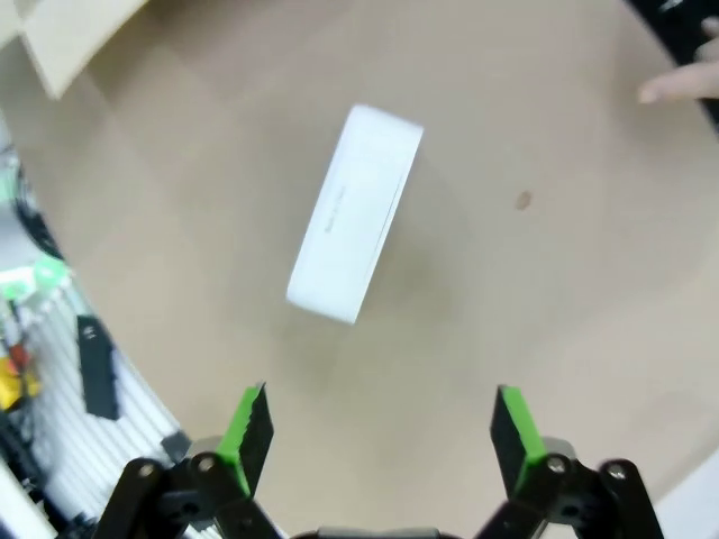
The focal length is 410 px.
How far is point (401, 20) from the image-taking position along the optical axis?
0.294 m

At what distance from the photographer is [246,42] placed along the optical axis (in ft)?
0.993

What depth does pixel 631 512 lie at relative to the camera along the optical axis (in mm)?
65

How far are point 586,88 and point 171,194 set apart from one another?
37.3 centimetres

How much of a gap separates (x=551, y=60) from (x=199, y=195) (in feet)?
1.060

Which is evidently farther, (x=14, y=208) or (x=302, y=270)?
(x=14, y=208)

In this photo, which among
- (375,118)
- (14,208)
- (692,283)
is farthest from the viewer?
(14,208)

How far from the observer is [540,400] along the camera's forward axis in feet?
1.034

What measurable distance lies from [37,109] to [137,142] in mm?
167

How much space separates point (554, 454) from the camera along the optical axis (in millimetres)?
91

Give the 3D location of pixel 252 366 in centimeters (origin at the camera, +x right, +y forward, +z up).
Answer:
(-9.0, 32.7, -7.4)

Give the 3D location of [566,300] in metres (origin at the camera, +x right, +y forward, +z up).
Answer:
(0.171, 0.306, -0.019)

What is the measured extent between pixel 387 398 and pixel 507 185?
0.644 feet

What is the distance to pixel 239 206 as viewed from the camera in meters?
0.315

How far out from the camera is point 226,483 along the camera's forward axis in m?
0.088

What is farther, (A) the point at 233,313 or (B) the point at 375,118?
(A) the point at 233,313

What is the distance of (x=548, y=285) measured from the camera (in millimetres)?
306

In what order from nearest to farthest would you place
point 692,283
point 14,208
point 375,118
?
1. point 375,118
2. point 692,283
3. point 14,208

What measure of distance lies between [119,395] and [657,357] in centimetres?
65.9

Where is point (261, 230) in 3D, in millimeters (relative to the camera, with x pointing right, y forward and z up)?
(-79, 316, 37)

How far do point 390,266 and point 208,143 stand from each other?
0.183m

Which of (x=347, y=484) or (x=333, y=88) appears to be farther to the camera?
(x=347, y=484)

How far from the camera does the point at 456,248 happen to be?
0.308 meters
